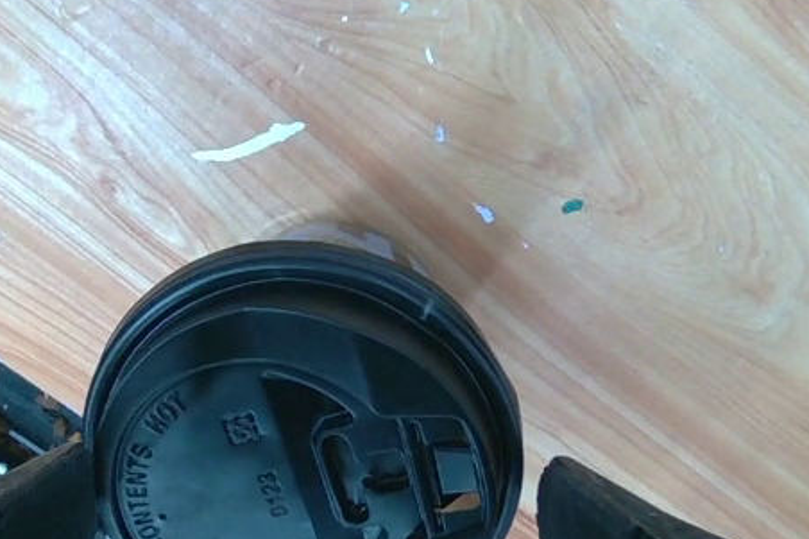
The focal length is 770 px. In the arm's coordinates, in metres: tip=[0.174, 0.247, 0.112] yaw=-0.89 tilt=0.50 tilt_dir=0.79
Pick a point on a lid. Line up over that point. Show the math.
Lid: pixel (306, 441)
Going straight down, the gripper lands at: (314, 462)
Error right in the image ~ -0.001 m
Error up in the image ~ 0.006 m
Image right, in the arm's axes = (cos(yaw), sin(yaw)) = (cos(-0.89), sin(-0.89)) = (0.629, -0.777)
Image up, in the arm's axes = (-sin(yaw), cos(yaw)) = (0.777, 0.629)
Move = error right * image right + error up * image up = -0.001 * (0.629, -0.777) + 0.006 * (0.777, 0.629) = (0.004, 0.005) m
Target = tip + move = (0.174, 0.247) + (0.004, 0.005) = (0.178, 0.252) m
Distance to move = sqrt(0.004**2 + 0.005**2) = 0.006 m
Lined up before the move (within 0.02 m)? 0.006 < 0.02, so yes
